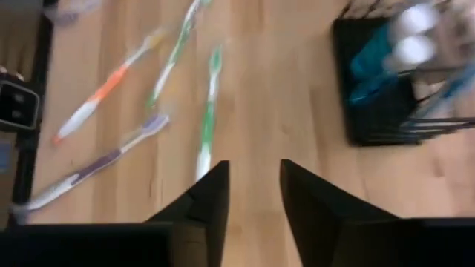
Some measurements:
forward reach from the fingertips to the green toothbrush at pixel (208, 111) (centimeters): 18
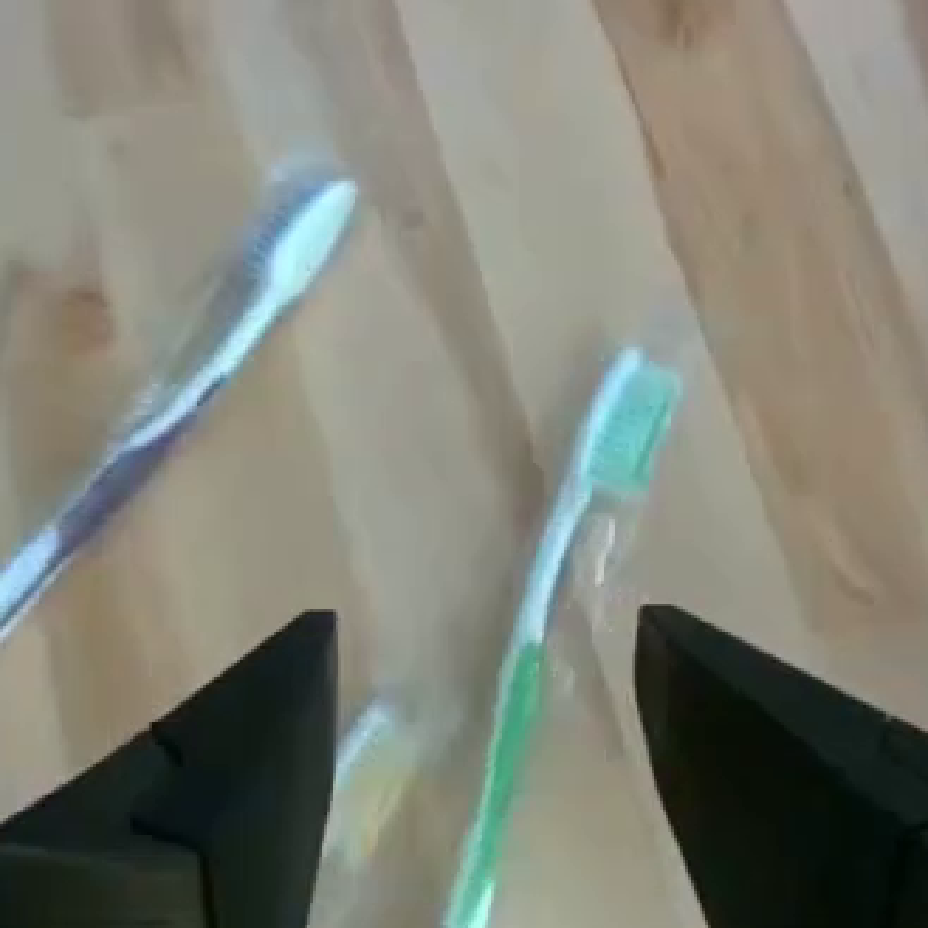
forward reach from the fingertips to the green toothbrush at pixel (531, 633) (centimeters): 8
